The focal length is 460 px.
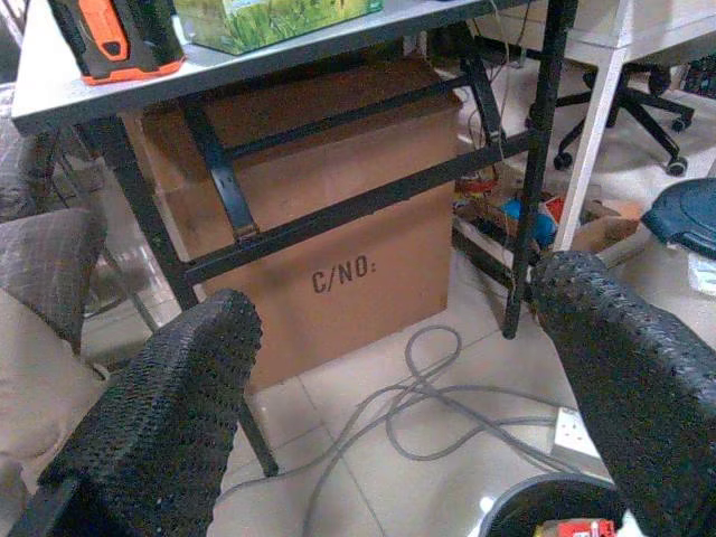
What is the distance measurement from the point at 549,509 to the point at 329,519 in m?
0.378

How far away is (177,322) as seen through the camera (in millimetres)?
80

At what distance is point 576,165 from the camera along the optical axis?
2.585ft

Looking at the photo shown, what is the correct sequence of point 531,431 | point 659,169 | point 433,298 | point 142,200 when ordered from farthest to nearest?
point 659,169 > point 433,298 > point 531,431 > point 142,200

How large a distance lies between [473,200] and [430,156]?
384 millimetres

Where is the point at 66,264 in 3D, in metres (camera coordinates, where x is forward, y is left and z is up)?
(0.657, 0.433, 0.003)

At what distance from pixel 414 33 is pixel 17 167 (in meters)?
0.879

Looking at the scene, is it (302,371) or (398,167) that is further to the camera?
(302,371)

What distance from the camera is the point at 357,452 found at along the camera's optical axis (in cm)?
84.3

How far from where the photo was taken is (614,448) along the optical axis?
0.244 ft

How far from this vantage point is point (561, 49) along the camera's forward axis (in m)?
0.658

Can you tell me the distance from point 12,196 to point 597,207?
1.257 metres

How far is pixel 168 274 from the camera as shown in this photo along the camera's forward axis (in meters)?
0.512

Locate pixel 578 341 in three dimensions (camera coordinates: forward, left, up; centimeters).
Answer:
(8.2, -3.9, -1.4)

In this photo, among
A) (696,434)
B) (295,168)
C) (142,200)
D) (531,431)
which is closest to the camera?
(696,434)

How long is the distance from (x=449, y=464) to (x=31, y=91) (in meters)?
0.794

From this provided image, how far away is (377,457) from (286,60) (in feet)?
2.274

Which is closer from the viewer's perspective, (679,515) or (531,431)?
(679,515)

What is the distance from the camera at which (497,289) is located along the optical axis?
1.104 meters

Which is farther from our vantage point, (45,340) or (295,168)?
(295,168)

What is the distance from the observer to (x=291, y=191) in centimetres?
68.1

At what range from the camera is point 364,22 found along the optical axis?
438mm

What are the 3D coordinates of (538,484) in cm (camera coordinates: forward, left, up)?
(52.9, -20.5, -25.6)
